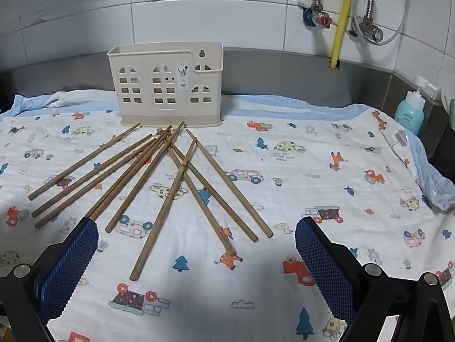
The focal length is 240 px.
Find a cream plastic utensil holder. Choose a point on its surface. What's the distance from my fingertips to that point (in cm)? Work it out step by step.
Where the fingertips would meet: at (196, 218), depth: about 12.9 cm
Cream plastic utensil holder: at (167, 84), depth: about 39.4 cm
Forward = object depth - fingertip depth = 39.4 - 12.9 = 26.5 cm
Right of the fingertips: about -4.5 cm
Down from the fingertips: about -14.8 cm
Total distance = sqrt(forward^2 + right^2 + down^2) = sqrt(26.5^2 + (-4.5)^2 + (-14.8)^2) = 30.7 cm
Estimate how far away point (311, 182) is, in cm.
32.0
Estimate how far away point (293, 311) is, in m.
0.18
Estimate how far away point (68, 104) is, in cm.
53.1
